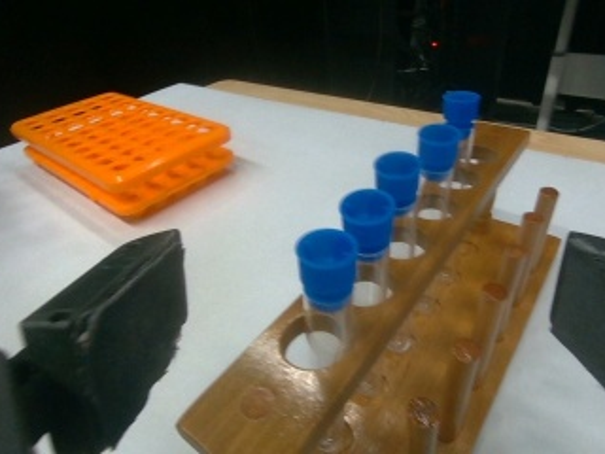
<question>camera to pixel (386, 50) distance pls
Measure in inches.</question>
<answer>60.8 inches</answer>
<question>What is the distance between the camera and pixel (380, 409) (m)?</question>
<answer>0.185 metres</answer>
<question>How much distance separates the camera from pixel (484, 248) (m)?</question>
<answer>0.261 metres</answer>
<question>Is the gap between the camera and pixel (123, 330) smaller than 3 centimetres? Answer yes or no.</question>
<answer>no</answer>
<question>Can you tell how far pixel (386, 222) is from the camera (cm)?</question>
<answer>11.7 centimetres</answer>
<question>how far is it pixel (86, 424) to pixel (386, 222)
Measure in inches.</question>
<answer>3.3 inches</answer>
